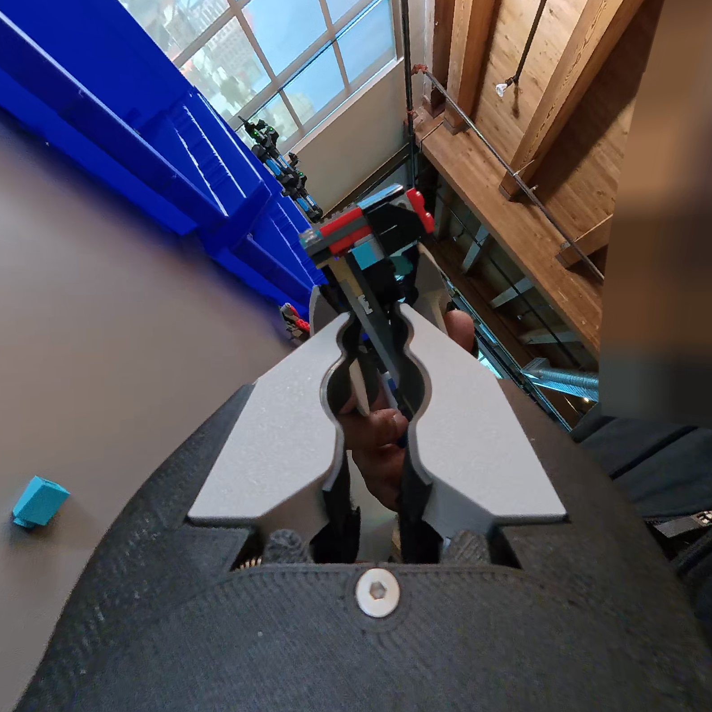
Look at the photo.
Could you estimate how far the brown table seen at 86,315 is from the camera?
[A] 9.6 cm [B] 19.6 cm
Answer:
B
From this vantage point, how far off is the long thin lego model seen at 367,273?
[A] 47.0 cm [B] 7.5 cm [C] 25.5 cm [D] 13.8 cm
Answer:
D
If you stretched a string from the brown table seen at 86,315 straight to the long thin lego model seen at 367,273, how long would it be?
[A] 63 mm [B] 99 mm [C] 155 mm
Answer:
C
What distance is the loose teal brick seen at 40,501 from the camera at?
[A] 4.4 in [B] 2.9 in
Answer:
A
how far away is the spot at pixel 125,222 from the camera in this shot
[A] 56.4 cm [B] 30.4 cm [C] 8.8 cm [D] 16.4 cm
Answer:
B
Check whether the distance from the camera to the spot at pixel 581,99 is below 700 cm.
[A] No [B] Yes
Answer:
B
